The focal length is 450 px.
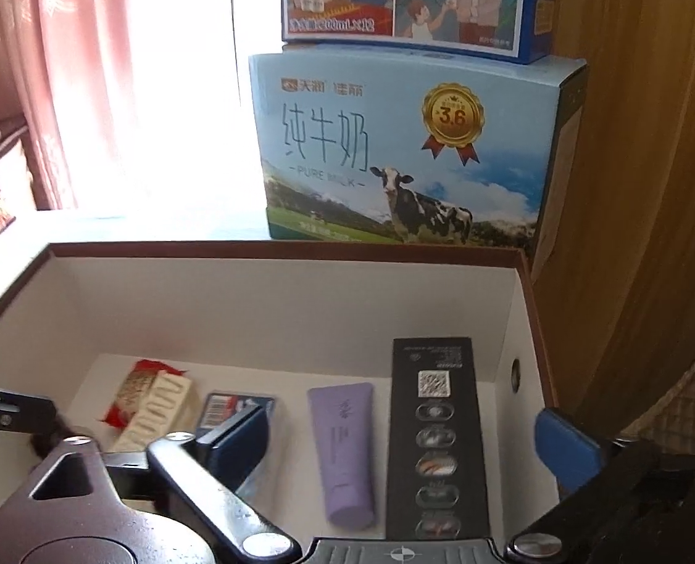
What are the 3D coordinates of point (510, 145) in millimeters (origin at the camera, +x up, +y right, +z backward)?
(94, 108, -288)

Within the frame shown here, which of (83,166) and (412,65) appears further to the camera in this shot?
(83,166)

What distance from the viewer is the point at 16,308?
10.61 inches

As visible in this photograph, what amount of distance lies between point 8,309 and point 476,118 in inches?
13.95

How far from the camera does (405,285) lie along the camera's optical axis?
27.2 cm

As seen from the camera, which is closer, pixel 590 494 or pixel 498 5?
pixel 590 494

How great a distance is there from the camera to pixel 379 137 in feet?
1.137

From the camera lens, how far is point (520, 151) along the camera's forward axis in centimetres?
28.6

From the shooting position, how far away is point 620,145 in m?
0.448

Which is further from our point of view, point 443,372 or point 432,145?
point 432,145

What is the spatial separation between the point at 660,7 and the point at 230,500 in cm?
54.2

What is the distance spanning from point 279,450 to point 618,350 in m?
0.577

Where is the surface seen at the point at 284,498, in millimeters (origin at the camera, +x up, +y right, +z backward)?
(-133, -42, -262)

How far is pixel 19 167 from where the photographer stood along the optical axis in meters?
1.285

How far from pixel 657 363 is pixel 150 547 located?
2.596ft

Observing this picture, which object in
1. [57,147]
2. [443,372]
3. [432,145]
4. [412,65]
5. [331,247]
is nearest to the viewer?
[443,372]

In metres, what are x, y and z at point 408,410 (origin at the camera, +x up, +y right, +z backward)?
(-0.062, 0.029, -0.216)

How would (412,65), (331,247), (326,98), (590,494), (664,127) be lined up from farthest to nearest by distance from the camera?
(664,127), (326,98), (412,65), (331,247), (590,494)

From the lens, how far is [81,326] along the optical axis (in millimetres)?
345

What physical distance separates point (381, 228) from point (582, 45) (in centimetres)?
28.9

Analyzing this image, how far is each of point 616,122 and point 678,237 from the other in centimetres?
19.5

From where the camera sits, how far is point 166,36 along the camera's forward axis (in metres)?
1.243

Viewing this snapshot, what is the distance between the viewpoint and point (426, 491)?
0.181 metres
